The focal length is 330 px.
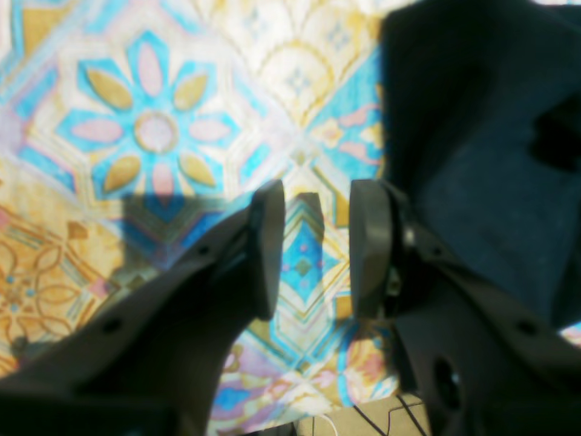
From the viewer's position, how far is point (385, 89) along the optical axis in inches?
6.40

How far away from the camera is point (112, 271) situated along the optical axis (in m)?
0.150

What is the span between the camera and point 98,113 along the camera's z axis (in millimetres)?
139

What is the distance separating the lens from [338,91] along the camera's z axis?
0.158 meters

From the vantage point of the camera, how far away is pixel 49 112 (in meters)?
0.135

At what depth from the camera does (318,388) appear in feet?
0.601

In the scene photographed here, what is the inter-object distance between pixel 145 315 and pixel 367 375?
162 mm

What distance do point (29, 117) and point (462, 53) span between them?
0.185m

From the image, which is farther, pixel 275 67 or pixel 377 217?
pixel 275 67

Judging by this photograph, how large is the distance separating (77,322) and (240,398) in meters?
0.085

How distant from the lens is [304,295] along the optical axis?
17.2cm

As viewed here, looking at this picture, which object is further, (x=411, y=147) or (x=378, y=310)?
(x=411, y=147)

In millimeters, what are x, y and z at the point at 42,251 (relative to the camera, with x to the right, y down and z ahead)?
(-99, 13, 143)

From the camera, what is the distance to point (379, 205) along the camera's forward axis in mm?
91

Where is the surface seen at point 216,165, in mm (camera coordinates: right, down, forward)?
(-32, -24, 153)

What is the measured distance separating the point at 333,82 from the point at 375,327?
0.133m

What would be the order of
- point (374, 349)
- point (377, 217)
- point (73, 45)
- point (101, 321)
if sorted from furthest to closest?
1. point (374, 349)
2. point (73, 45)
3. point (377, 217)
4. point (101, 321)

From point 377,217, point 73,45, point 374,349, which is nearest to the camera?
point 377,217

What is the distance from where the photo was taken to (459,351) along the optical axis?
0.066m

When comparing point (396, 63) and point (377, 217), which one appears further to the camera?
point (396, 63)

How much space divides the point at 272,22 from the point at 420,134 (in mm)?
85

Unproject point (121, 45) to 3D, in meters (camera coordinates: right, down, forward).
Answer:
(-0.064, -0.067, 0.135)

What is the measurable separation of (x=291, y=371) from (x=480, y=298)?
0.451ft
